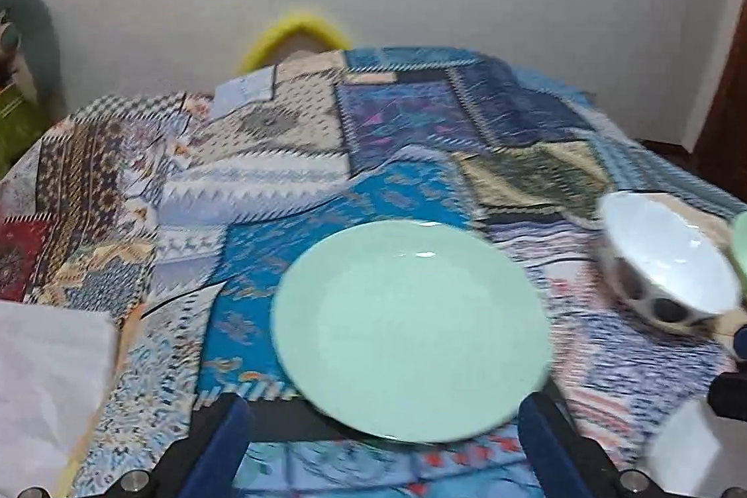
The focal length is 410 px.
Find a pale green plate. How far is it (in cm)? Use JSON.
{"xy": [408, 330], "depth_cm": 26.7}
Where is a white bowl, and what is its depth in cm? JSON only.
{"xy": [658, 261], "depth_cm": 31.5}
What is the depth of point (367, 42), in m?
1.25
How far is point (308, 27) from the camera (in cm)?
114.4
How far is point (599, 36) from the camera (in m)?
1.32
